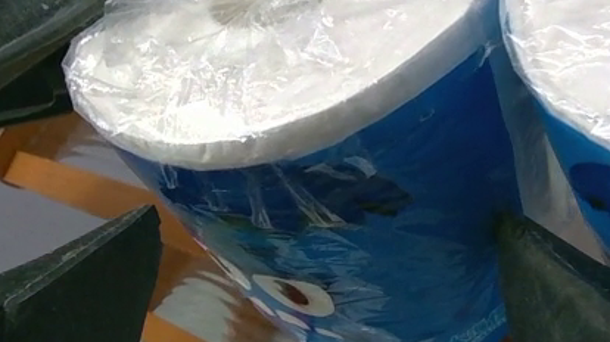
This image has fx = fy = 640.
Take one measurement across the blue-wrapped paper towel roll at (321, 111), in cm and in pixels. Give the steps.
Physical span ≈ 8.7 cm
Opposite edges: (80, 111), (500, 111)
Span in the image = 500 − 80 = 420 px
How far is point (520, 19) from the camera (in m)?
0.103
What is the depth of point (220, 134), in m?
0.115
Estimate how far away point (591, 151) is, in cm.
8.7
